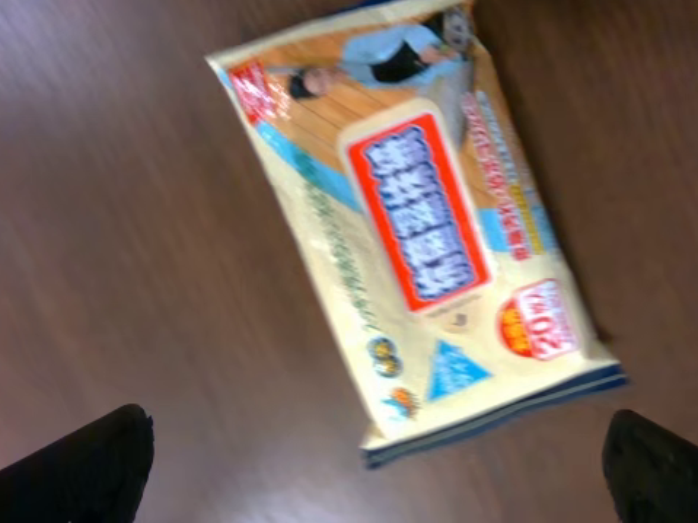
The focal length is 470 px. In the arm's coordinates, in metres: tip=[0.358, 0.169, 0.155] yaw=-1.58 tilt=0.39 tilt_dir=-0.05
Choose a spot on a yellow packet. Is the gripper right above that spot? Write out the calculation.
Yellow packet: pixel (366, 93)
Where the gripper would land: (373, 320)
Gap right in the image ≈ -0.004 m
Gap up in the image ≈ 0.106 m
Image right, in the arm's axes = (cos(yaw), sin(yaw)) = (cos(-1.58), sin(-1.58)) = (-0.009, -1.000)
Image up, in the arm's axes = (-sin(yaw), cos(yaw)) = (1.000, -0.009)
Move = gap right × image right + gap up × image up = -0.004 × (-0.009, -1.000) + 0.106 × (1.000, -0.009) = (0.106, 0.003) m
Goal = tip + move = (0.358, 0.169) + (0.106, 0.003) = (0.464, 0.172) m
Length of the move = √(0.106² + 0.003²) = 0.106 m
Lined up (within 0.02 m)? 0.106 ≥ 0.02, so no
